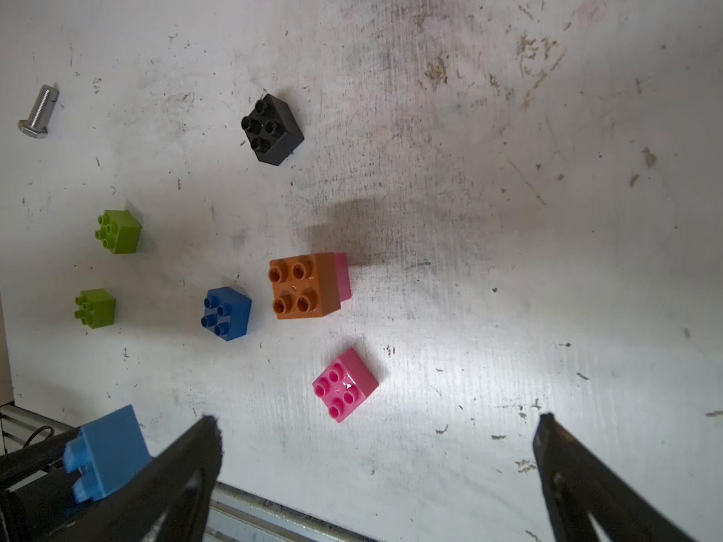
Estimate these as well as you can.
(1) Image question: is the orange lego brick located at [302, 277] up or down from the pink brick located at [347, 382]?
Solution: up
(2) Answer left or right: which side of the pink brick located at [347, 382] is the hand on in the photo?
Solution: right
(3) Would advancing the gripper 0.1 metres along its pointing direction leave the fingertips short of the point level with the orange lego brick located at [302, 277]? True or false?
Solution: false
(4) In the camera image, which side of the orange lego brick located at [302, 277] is the gripper on: left or right?
Solution: right
